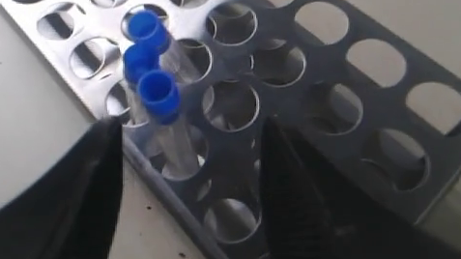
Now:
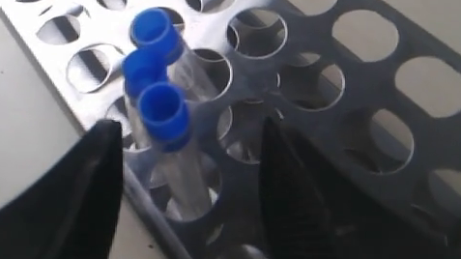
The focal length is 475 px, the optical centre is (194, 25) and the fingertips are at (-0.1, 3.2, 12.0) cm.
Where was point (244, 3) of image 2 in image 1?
out of view
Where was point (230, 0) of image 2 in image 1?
out of view
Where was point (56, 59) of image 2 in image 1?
[59, 52]
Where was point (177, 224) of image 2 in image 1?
[173, 183]
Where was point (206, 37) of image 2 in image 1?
[188, 28]
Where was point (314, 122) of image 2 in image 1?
[282, 96]
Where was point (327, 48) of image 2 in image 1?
[291, 35]
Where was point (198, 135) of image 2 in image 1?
[186, 111]
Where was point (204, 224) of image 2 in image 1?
[195, 184]
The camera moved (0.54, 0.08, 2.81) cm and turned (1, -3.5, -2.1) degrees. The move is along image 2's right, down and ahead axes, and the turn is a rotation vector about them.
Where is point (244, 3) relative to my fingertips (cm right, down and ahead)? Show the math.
Same point in image 1: out of view, so can't triangulate
Depth ~ 18.0 cm
Right of the camera = (x - centre x) * depth / focal length = (244 - 194) * 18.0 / 475 = 1.9 cm
Down from the camera = (y - centre y) * depth / focal length = (3 - 25) * 18.0 / 475 = -0.8 cm
Offset = (right, down, depth) - fingertips = (1.9, -0.8, 18.0) - (-0.1, 3.2, 12.0) = (2.0, -4.0, 6.0) cm
Between the fingers? no
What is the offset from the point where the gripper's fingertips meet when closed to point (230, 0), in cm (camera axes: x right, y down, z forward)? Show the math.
Same point in image 1: out of view, so can't triangulate
Depth ~ 19.1 cm
Right of the camera = (x - centre x) * depth / focal length = (230 - 194) * 19.1 / 475 = 1.4 cm
Down from the camera = (y - centre y) * depth / focal length = (0 - 25) * 19.1 / 475 = -1.0 cm
Offset = (right, down, depth) - fingertips = (1.4, -1.0, 19.1) - (-0.1, 3.2, 12.0) = (1.5, -4.2, 7.1) cm
Between the fingers? no
